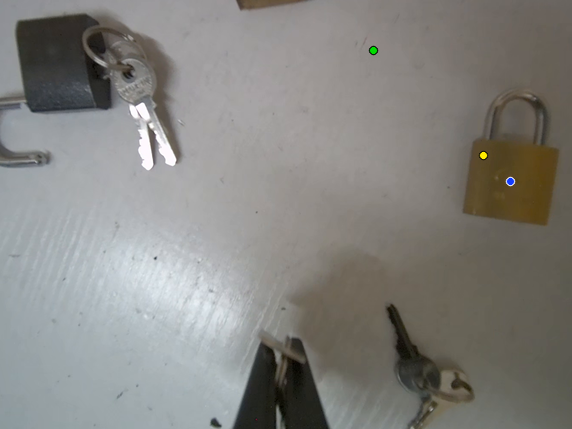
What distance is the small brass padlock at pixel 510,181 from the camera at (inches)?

About 3.8 inches.

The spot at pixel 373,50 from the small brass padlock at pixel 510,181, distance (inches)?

About 2.5 inches.

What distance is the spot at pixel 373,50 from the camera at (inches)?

About 4.1 inches.

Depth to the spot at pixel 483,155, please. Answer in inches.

About 3.9 inches.

